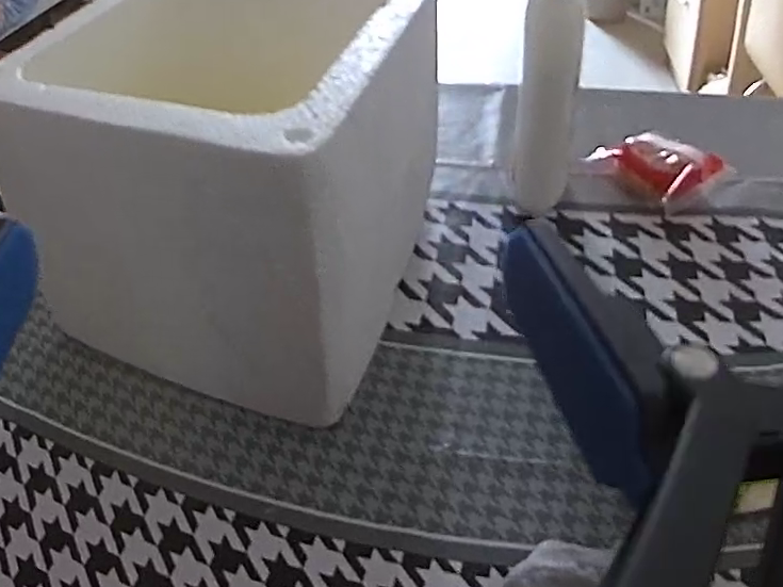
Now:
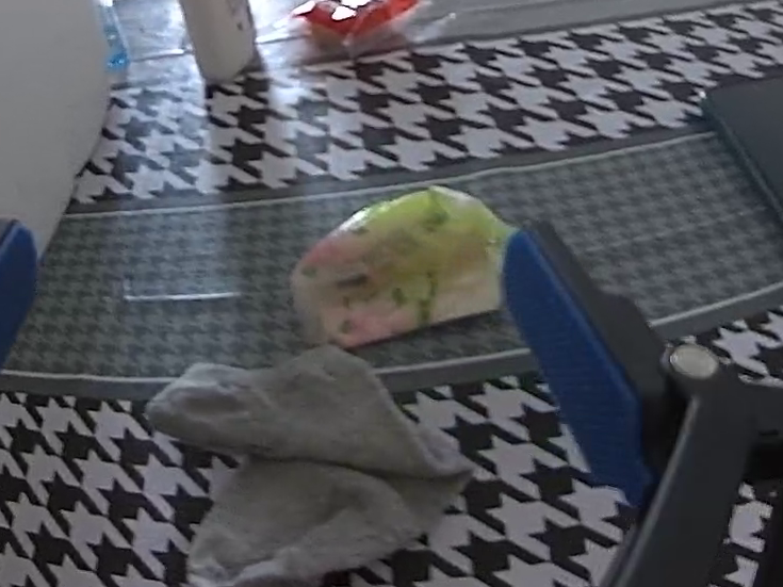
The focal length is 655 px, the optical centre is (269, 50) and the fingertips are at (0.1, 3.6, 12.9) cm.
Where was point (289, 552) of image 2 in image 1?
out of view
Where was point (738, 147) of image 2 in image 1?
out of view
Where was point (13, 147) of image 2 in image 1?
[370, 286]
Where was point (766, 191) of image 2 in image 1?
out of view
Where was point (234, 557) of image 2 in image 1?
out of view
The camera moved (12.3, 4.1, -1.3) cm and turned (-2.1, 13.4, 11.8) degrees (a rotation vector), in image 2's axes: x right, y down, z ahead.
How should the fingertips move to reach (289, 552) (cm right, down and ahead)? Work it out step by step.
In image 1: out of view, so can't triangulate
Depth ≈ 14.8 cm
Right of the camera ≈ 0.6 cm
Down from the camera ≈ 14.5 cm
From the fingertips = (right, down, depth) - fingertips = (0.6, 14.5, 14.8) - (0.1, 3.6, 12.9) = (0.5, 10.9, 1.9) cm
If I closed now, would that point be between the fingertips? no
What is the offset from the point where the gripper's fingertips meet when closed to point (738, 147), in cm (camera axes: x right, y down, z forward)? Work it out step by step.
In image 1: out of view, so can't triangulate
Depth ≈ 25.4 cm
Right of the camera ≈ 22.7 cm
Down from the camera ≈ 4.7 cm
From the fingertips = (right, down, depth) - fingertips = (22.7, 4.7, 25.4) - (0.1, 3.6, 12.9) = (22.6, 1.1, 12.5) cm
If I closed now, would that point be between the fingertips? no
